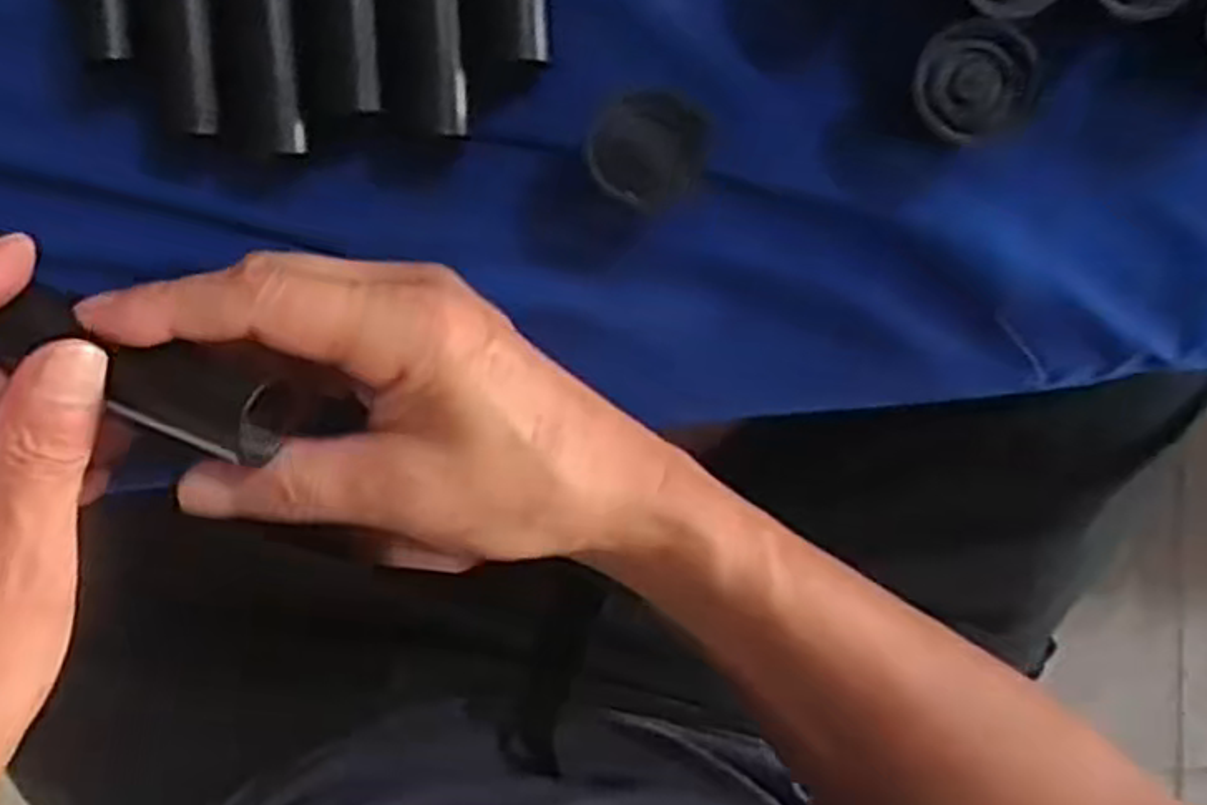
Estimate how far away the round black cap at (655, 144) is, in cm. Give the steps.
Opposite edges: (584, 151), (709, 151)
True span ≈ 3.8 cm
Span in pixels = 709 − 584 = 125 px
Focal length ≈ 1030 px
Distance from the camera = focal length × true span ÷ span in pixels = 1030 × 3.8 ÷ 125 = 31.3 cm
